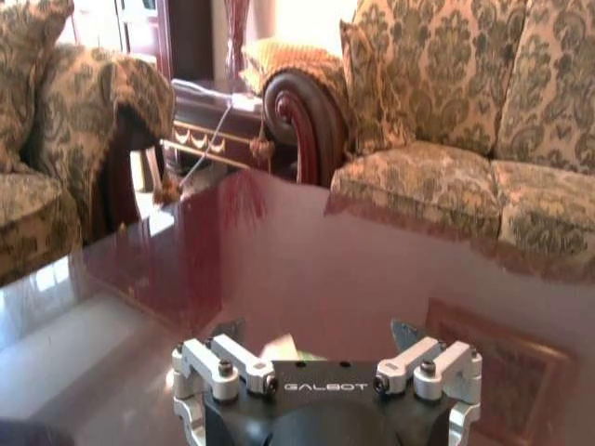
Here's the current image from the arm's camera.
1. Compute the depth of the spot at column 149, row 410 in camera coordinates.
25.0cm
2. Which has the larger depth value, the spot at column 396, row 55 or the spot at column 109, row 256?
The spot at column 396, row 55
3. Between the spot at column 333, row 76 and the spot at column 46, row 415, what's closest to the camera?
The spot at column 46, row 415
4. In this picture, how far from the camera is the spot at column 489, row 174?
107.7cm
